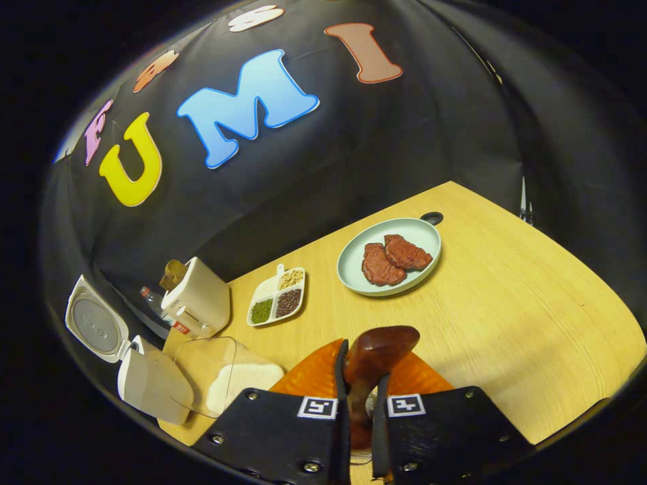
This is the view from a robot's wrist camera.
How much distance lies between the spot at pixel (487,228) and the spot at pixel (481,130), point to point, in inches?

Around 16.6 inches.

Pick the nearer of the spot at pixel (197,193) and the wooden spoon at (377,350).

The wooden spoon at (377,350), it seems.

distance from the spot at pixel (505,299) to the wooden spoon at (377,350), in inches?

Estimated: 9.7 inches.

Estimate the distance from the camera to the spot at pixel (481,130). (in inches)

About 17.1 inches.

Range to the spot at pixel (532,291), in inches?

6.8 inches or so.

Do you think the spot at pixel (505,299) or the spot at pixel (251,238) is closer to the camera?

The closer one is the spot at pixel (505,299).

